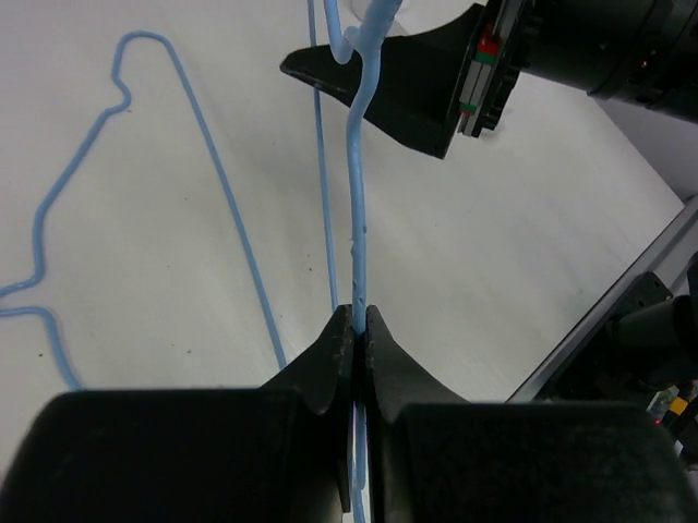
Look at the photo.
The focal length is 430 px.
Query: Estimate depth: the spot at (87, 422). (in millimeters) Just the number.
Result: 32
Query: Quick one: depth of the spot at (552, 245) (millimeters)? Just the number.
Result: 397
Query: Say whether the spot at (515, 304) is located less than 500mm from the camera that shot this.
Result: Yes
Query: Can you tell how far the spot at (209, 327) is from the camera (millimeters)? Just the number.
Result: 256
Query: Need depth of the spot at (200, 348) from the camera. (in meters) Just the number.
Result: 0.249
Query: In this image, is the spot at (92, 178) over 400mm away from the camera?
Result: No
